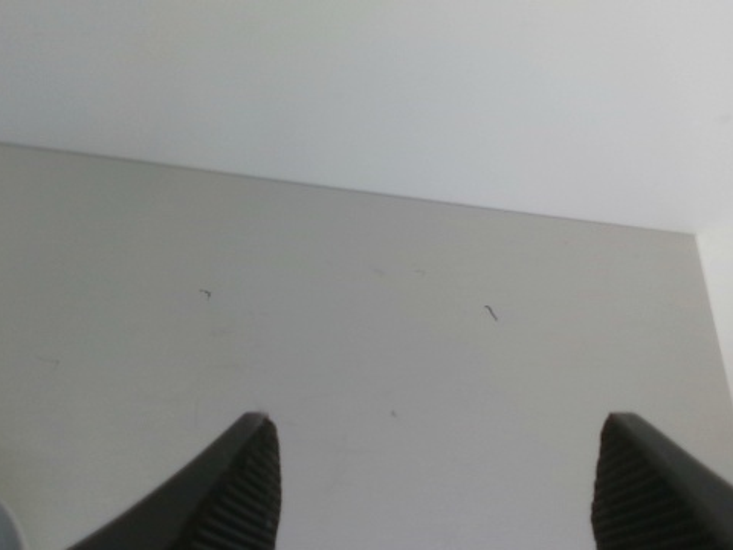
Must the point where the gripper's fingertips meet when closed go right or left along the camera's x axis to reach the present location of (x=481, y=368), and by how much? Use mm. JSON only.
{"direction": "right", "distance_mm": 67}

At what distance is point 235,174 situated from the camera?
610mm

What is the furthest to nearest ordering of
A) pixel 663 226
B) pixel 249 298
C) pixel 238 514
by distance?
1. pixel 663 226
2. pixel 249 298
3. pixel 238 514

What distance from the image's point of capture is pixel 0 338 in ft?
1.583

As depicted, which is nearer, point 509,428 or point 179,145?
point 509,428

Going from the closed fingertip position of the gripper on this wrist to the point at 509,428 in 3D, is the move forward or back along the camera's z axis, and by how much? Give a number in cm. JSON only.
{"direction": "forward", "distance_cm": 32.9}

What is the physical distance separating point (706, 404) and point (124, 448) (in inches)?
14.95

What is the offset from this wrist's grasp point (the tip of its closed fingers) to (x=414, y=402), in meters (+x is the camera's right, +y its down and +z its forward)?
(0.019, 0.054, 0.341)

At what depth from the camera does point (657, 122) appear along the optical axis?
50.6 centimetres

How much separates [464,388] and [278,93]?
0.269 m

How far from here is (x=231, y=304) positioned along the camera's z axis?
0.510m

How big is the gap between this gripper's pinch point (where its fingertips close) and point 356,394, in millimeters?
348

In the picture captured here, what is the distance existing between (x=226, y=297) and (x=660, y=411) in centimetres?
31.5

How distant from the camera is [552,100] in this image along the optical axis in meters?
0.507

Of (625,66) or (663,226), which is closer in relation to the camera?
(625,66)

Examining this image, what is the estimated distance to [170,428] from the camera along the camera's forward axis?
0.441 m

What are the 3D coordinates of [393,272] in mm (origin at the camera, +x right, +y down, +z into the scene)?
(21, -2, 538)

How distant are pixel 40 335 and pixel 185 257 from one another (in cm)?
11.3

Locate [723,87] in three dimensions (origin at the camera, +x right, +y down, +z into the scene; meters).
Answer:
(0.252, -0.132, 0.477)

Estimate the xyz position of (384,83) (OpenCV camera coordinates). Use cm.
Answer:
(1.3, -14.4, 52.1)

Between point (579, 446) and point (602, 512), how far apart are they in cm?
34.9

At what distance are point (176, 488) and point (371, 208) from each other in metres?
0.507

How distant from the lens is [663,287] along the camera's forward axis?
535mm

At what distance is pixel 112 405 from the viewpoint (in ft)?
1.480

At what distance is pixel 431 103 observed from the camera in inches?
20.75

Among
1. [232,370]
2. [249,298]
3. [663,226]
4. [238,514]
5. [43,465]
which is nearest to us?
[238,514]
